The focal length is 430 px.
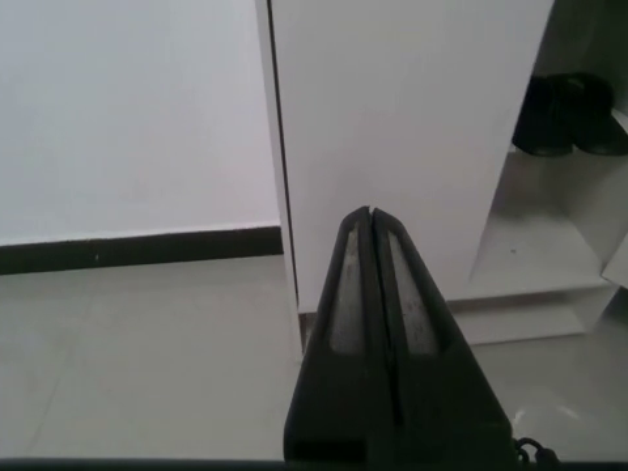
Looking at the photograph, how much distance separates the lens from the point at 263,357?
0.645 meters

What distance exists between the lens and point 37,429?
586mm

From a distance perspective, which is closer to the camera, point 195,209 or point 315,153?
point 315,153

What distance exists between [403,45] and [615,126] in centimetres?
31.9

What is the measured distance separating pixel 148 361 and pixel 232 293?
6.44 inches

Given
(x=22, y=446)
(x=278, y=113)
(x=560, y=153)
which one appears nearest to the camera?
(x=278, y=113)

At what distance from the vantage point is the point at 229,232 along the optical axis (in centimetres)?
75.8

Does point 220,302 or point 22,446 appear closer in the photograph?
point 22,446

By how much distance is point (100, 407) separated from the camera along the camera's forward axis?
23.73 inches

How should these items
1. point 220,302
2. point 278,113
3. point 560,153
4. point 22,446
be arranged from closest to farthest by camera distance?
point 278,113 < point 560,153 < point 22,446 < point 220,302

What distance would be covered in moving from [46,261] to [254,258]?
35.8 centimetres

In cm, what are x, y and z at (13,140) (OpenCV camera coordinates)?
(-42.8, -13.5, 63.5)

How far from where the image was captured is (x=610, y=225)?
0.570m

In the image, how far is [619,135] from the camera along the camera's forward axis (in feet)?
1.540

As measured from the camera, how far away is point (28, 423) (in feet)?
1.944

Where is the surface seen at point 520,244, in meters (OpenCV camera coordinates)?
(0.310, 0.013, 0.629)

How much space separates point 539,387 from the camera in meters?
0.594

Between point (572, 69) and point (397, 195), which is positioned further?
point (572, 69)

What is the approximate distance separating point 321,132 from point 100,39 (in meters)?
0.366

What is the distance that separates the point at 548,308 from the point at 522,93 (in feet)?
1.361

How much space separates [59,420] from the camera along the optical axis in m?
0.593

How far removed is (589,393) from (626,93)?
0.410 metres

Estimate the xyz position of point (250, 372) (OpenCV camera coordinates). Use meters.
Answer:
(-0.092, 0.200, 0.630)
